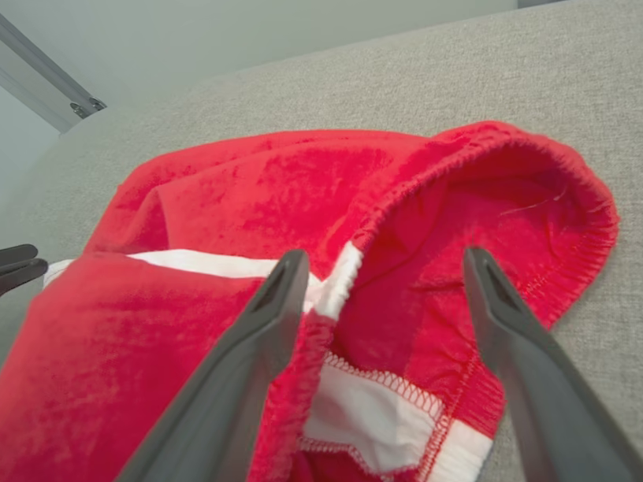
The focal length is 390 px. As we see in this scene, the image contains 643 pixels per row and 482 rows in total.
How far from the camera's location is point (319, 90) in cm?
28.9

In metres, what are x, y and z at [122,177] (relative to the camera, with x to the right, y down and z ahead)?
(-0.165, -0.053, 0.346)

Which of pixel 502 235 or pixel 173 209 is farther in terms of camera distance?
pixel 173 209

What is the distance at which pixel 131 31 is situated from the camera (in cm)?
75.5

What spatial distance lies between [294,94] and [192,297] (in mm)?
208

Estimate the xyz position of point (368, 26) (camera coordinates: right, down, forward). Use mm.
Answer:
(72, -330, 583)

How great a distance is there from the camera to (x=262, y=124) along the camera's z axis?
0.949ft

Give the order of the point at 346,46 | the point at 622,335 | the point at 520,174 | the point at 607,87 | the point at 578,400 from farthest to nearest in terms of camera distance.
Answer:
the point at 346,46, the point at 607,87, the point at 520,174, the point at 622,335, the point at 578,400

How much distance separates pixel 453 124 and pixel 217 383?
0.180 metres

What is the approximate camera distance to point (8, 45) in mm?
823

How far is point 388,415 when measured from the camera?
13.0 cm

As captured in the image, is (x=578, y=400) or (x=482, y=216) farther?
(x=482, y=216)

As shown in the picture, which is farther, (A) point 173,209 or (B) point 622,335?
(A) point 173,209

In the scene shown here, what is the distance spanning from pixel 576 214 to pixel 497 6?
1.613 ft

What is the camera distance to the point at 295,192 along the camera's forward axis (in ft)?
0.585

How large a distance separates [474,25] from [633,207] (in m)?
0.194

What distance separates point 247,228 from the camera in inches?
6.95

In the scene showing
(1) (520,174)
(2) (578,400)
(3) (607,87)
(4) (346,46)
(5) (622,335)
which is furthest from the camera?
(4) (346,46)

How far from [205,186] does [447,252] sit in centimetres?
11.5

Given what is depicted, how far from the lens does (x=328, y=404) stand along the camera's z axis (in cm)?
13.7

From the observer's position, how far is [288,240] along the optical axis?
17.3cm

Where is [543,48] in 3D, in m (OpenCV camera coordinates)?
(0.131, -0.114, 0.211)

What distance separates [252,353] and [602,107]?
19.1 centimetres
